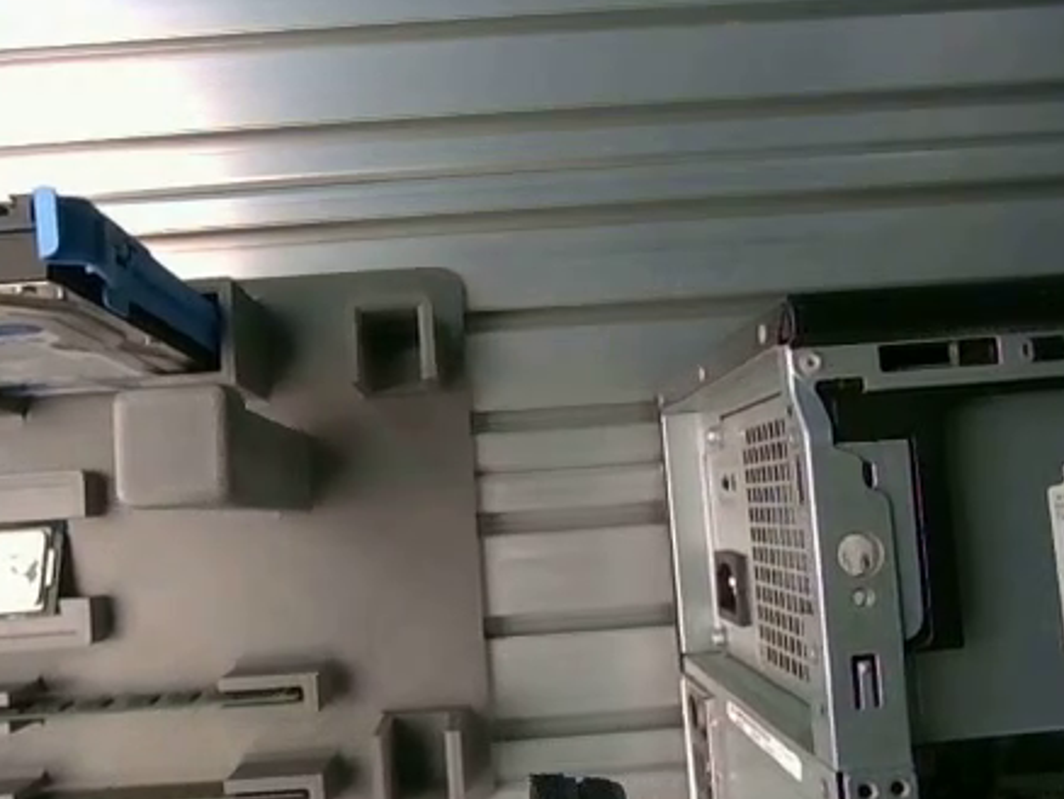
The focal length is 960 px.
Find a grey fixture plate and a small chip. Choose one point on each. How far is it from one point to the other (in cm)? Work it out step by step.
Grey fixture plate: at (358, 586), depth ≈ 36.5 cm
Small chip: at (8, 562), depth ≈ 35.5 cm
Difference in the image plane ≈ 12.9 cm
Depth difference = 36.5 − 35.5 = 1.0 cm
Straight-line distance = √(difference in the image plane² + depth difference²) = √(12.9² + 1.0²) = 12.9 cm
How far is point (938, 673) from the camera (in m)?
0.215
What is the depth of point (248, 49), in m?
0.381
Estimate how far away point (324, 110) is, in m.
0.381
